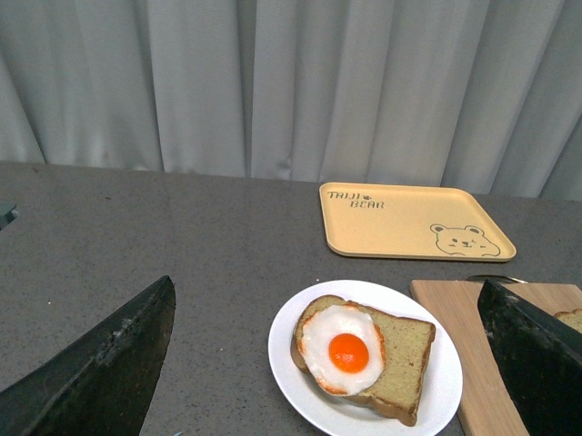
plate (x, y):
x=446, y=381
